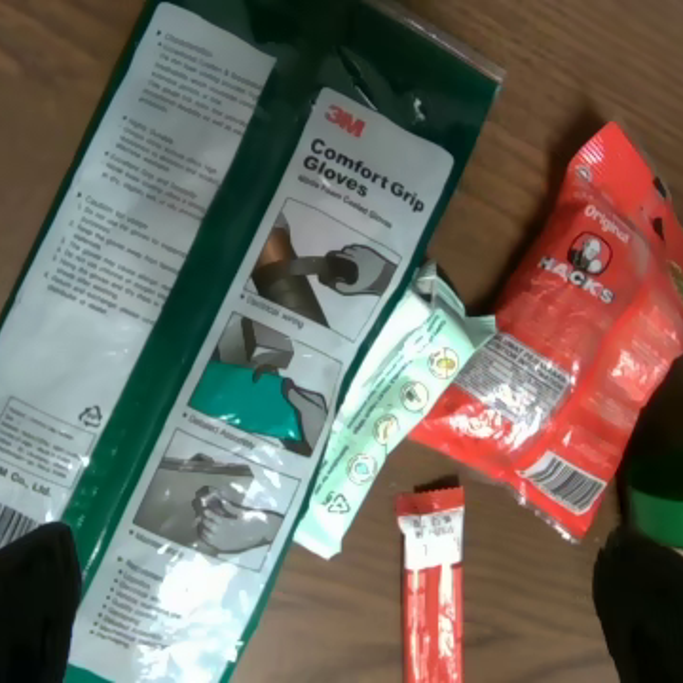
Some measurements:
For an arm entering from the left edge of the camera's view, which of the green glove pack at pixel <198, 323> or the pale green sachet at pixel <389, 416> is first in line?
Answer: the green glove pack
If every pixel's x is replaced by image width minus x, does the pale green sachet at pixel <389, 416> then sit to the right or left of the green glove pack at pixel <198, 323>?
Answer: left
